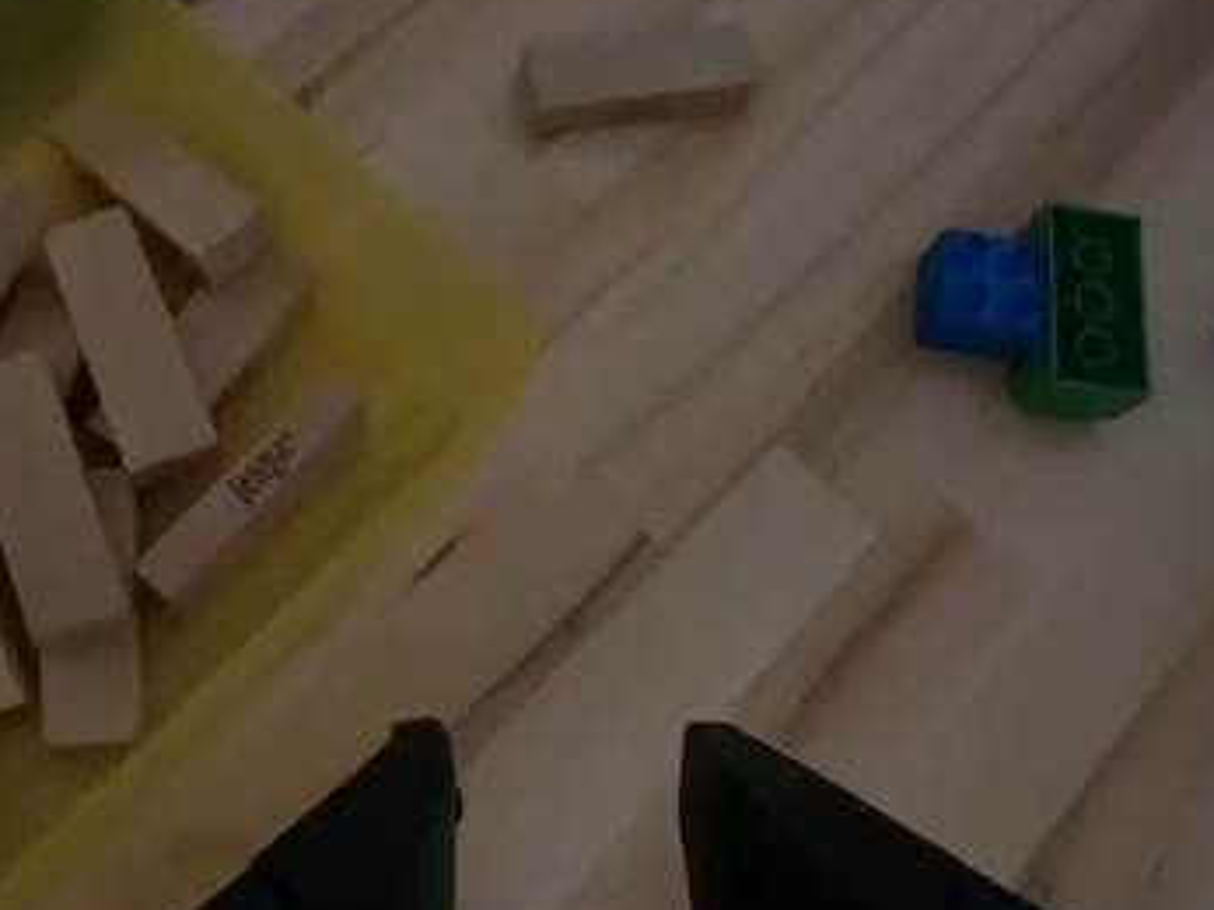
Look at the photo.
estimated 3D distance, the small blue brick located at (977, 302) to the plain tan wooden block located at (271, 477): 0.22 m
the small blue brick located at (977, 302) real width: 0.04 m
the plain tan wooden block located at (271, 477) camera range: 0.30 m
